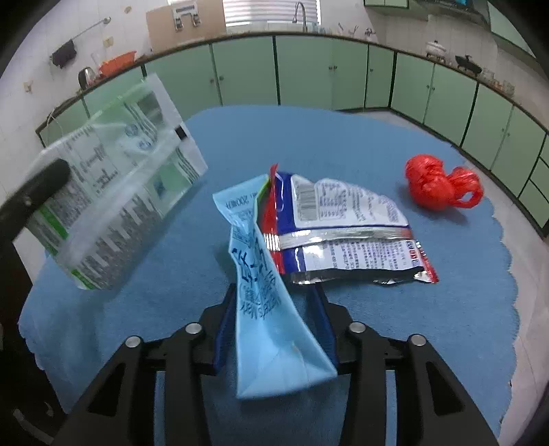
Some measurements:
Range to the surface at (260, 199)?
0.112 m

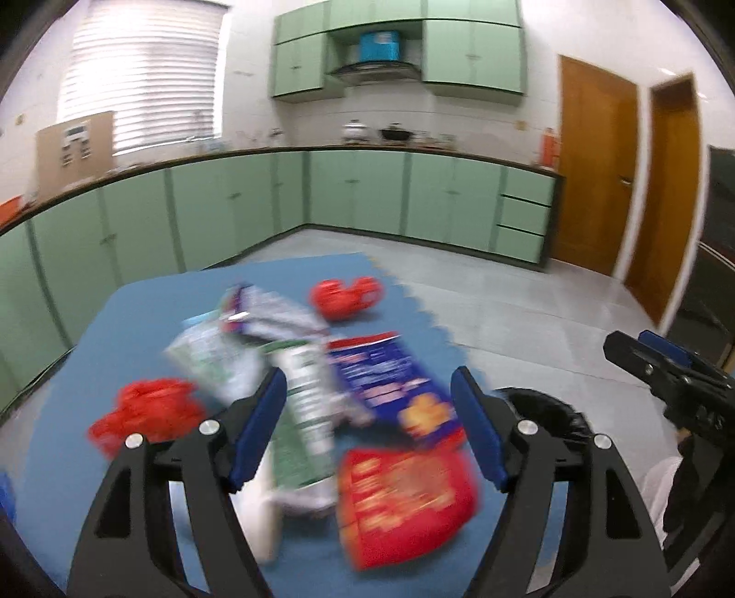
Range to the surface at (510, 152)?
2.054 m

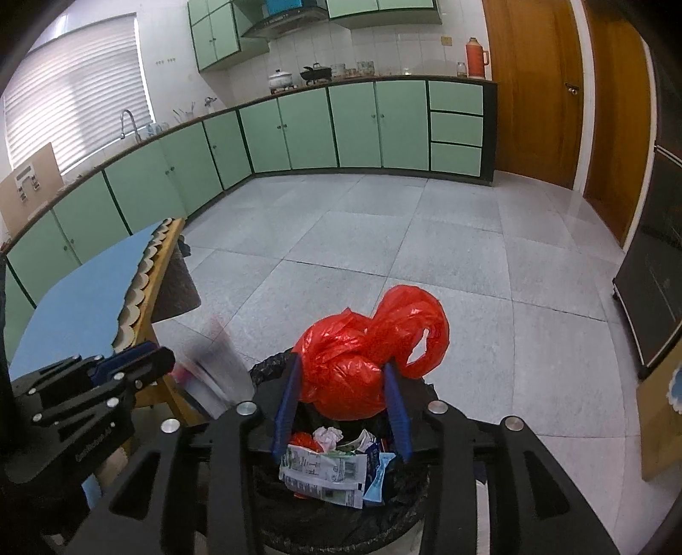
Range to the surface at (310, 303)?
0.957 m

